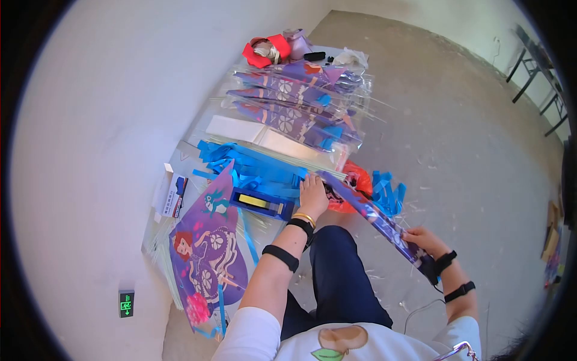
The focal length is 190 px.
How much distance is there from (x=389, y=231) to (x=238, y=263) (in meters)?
0.549

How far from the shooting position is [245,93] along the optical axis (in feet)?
2.602

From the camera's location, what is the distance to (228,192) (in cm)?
73.0

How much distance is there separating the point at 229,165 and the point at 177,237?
1.553 feet

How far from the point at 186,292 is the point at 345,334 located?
2.717ft

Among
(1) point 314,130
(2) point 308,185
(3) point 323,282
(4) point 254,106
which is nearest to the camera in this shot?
(3) point 323,282

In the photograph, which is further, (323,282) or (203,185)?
(203,185)

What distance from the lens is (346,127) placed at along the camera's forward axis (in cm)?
64.7

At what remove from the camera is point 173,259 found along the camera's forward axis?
29.31 inches

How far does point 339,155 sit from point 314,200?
22.5 centimetres

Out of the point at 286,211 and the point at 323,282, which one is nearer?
the point at 323,282

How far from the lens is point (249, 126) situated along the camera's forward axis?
780mm

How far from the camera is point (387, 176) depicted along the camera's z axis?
1.006m

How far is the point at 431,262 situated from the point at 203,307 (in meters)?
0.926

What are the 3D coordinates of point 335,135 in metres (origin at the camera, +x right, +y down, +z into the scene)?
(0.149, -0.170, 0.642)

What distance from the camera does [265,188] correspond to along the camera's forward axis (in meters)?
0.685

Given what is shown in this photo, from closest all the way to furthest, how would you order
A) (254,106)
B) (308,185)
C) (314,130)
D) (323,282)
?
(323,282), (308,185), (314,130), (254,106)

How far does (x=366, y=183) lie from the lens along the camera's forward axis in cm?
90.8

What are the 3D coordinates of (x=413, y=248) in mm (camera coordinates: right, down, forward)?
(336, 188, 422)

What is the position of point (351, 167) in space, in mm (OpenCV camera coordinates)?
(275, -73, 872)

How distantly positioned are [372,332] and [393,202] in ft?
2.893

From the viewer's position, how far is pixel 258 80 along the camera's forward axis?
2.442ft
